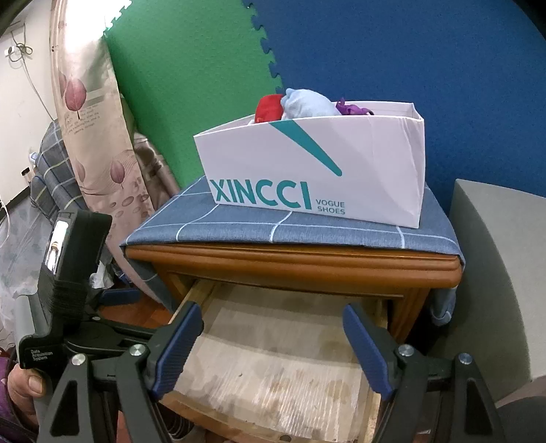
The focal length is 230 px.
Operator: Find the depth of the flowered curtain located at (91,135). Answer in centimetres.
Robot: The depth is 56.9 centimetres.
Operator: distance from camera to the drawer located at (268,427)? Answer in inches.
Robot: Close to 9.1 inches.
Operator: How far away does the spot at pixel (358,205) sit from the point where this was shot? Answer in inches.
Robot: Its depth is about 9.1 inches.
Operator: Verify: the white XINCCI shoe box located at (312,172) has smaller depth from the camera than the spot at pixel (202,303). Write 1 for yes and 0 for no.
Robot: 1
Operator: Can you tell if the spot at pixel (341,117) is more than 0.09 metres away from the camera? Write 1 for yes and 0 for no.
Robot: 1
